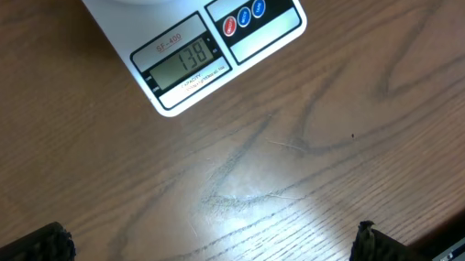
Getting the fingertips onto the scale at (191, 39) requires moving 0.8 in left, 1.5 in up and 7.3 in forward.
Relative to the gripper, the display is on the left.
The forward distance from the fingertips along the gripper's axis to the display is 7.1 in.
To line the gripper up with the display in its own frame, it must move 0.9 in up.
